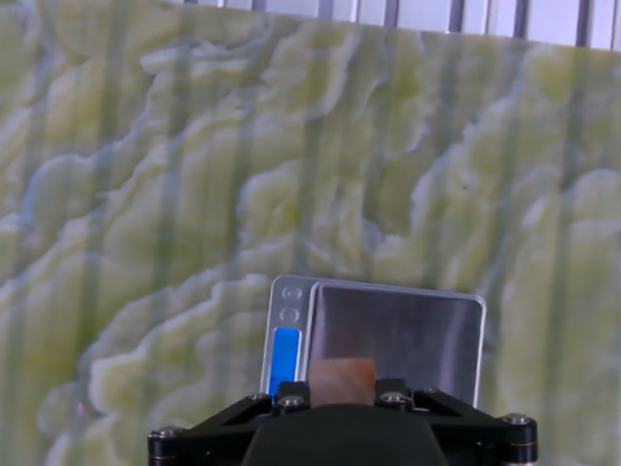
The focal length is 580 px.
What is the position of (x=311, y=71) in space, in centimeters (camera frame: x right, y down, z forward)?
(0.1, -9.7, 35.4)

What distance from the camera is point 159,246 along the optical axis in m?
0.353

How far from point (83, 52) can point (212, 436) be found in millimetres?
291

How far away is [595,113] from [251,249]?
227mm

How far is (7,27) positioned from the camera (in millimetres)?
355

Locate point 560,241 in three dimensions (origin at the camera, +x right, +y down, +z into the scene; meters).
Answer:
(0.154, 0.005, 0.351)

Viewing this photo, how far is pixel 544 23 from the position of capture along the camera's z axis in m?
0.355

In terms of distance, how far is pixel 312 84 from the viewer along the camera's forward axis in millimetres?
354

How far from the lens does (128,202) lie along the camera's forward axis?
1.160ft

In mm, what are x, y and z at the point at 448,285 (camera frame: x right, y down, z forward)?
(84, 32, 351)

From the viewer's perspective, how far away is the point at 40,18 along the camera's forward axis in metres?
0.355

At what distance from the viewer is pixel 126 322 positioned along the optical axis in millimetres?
353

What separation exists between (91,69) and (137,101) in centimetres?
3.2

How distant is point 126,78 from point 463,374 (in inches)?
10.38

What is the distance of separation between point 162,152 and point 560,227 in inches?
9.66

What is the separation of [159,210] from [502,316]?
217 mm

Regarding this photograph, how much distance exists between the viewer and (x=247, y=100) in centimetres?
35.4

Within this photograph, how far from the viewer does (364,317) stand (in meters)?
0.337
